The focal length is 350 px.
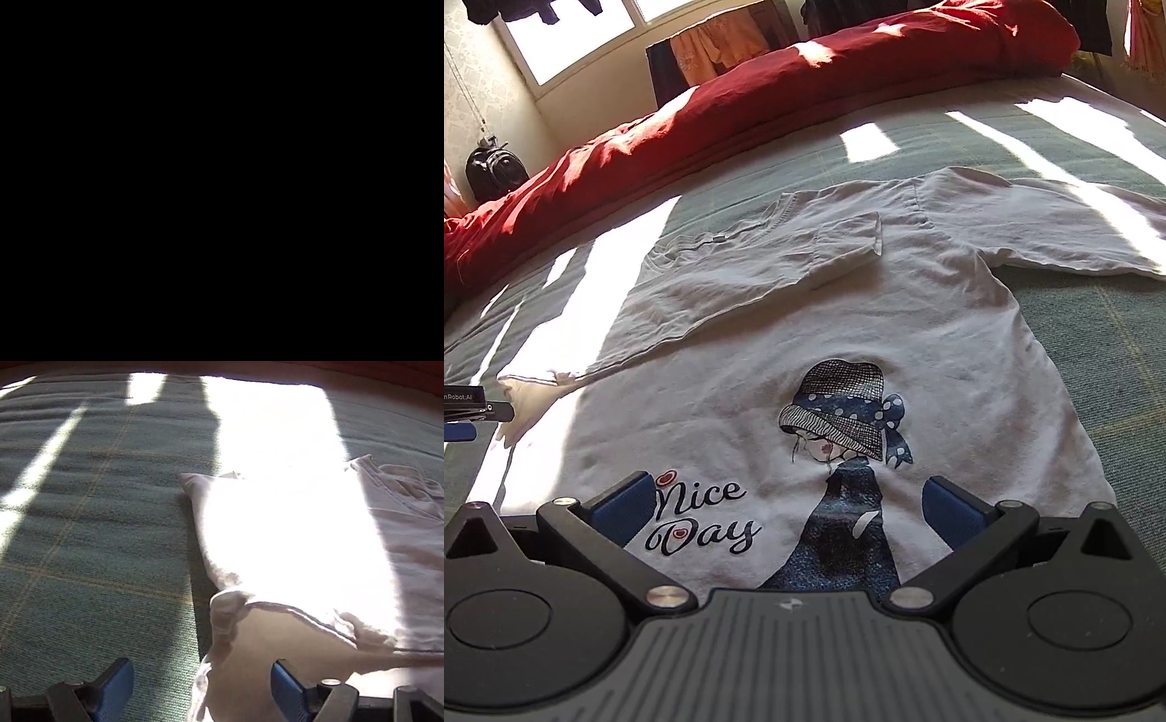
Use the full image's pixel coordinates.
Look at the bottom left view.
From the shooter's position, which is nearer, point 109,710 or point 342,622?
point 109,710

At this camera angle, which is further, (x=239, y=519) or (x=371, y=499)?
(x=371, y=499)

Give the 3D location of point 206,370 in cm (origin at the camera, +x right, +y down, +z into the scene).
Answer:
(-2.1, -26.3, 50.0)

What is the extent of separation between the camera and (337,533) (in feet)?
0.825

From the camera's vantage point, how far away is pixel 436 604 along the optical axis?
20.9 centimetres

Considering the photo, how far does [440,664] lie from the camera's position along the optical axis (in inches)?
6.97

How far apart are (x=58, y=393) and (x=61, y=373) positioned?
0.105m

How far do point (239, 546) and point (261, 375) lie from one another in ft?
1.211

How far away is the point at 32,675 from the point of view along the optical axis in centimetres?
16.0

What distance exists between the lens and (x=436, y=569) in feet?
0.759

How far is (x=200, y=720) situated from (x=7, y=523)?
21.0 centimetres

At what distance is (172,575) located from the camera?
0.215 metres

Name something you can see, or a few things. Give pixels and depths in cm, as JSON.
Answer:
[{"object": "bed", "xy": [15, 546], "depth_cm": 22.5}]

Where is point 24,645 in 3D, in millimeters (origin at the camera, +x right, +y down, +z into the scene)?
(-111, 56, 171)

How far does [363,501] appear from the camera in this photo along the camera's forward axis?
0.283 m

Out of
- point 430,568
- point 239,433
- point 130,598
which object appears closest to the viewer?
point 130,598

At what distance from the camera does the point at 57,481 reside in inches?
11.25

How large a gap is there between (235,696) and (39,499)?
222 mm
